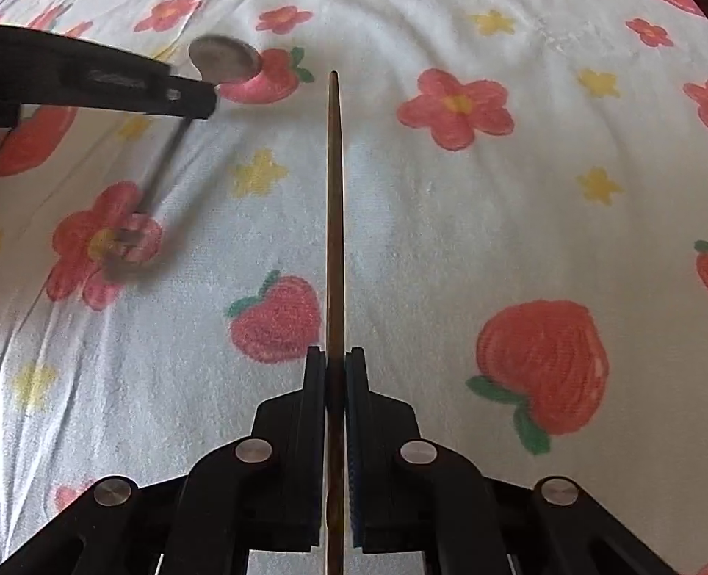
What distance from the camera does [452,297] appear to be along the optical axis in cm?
15.9

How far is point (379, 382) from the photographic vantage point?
0.491 ft

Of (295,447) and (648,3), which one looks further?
(648,3)

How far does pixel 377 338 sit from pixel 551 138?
122 mm

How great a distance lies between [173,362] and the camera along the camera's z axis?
0.160m

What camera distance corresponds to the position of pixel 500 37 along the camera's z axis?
8.71 inches

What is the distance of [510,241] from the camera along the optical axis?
0.166m

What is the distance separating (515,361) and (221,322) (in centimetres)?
10.7

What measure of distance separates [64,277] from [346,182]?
140mm

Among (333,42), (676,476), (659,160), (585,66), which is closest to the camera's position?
(676,476)

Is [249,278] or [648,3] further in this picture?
[648,3]

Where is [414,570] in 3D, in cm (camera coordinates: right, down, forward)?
(2.0, 8.9, 12.1)

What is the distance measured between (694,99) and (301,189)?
229mm

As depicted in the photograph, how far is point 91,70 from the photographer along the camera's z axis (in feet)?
0.333

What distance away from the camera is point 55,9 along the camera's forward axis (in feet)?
1.135

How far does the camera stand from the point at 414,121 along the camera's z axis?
0.649ft

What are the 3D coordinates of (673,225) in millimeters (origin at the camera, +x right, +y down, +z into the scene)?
(139, -24, 160)

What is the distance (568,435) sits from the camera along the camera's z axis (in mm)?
133

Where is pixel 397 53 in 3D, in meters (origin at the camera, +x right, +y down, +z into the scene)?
(0.025, -0.126, 0.221)

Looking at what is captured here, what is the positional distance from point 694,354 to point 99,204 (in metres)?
0.275

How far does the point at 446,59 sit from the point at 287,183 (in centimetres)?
11.3

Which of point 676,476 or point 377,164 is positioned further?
point 377,164

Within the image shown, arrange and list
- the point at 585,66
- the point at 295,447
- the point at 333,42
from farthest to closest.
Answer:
the point at 333,42 → the point at 585,66 → the point at 295,447
